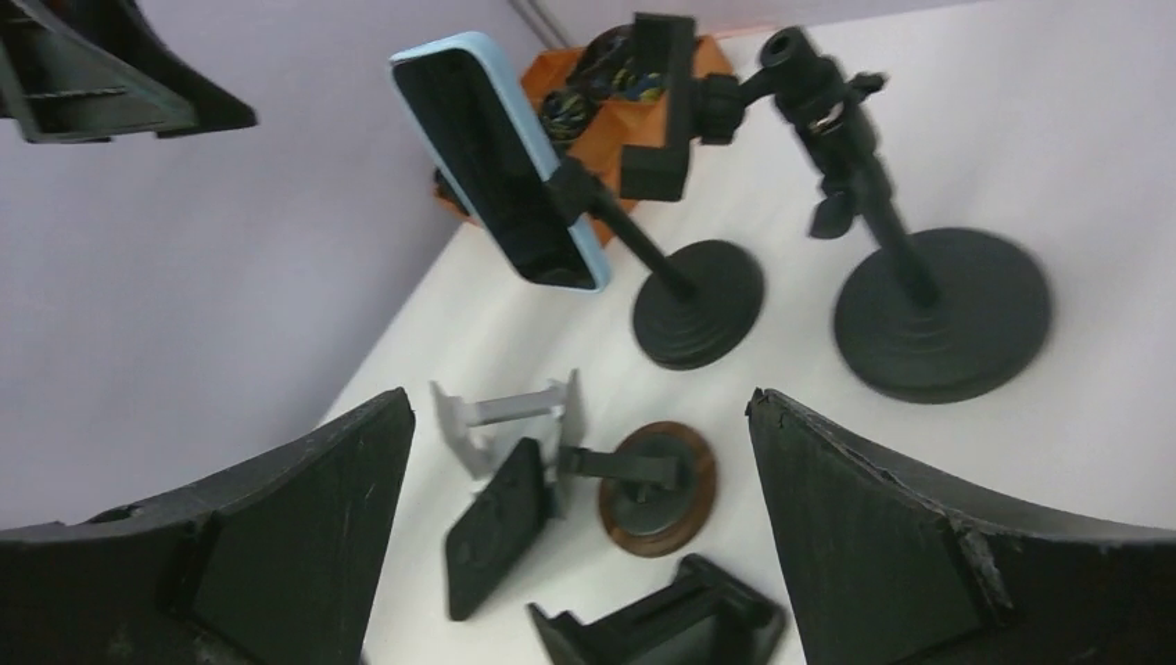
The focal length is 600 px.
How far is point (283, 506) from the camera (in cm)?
8.6
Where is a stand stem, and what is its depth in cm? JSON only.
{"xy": [688, 290], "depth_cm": 45.1}
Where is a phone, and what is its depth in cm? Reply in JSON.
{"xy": [455, 82], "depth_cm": 27.2}
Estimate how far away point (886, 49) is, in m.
0.485
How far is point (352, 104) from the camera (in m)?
0.760
